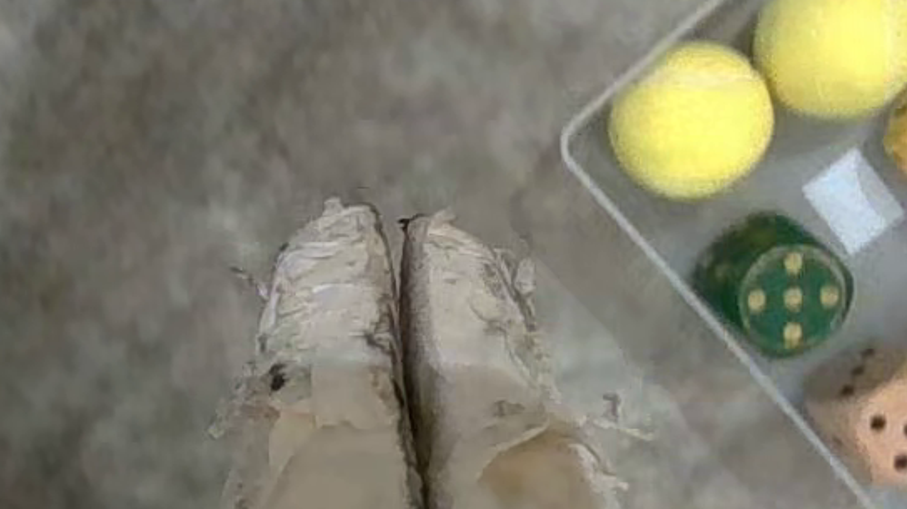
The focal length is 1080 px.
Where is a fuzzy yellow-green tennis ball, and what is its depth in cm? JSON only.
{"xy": [841, 27], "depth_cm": 42.1}
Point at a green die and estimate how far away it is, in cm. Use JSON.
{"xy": [774, 281], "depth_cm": 45.0}
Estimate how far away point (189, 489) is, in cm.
54.5
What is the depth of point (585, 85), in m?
0.488
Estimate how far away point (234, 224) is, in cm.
51.3
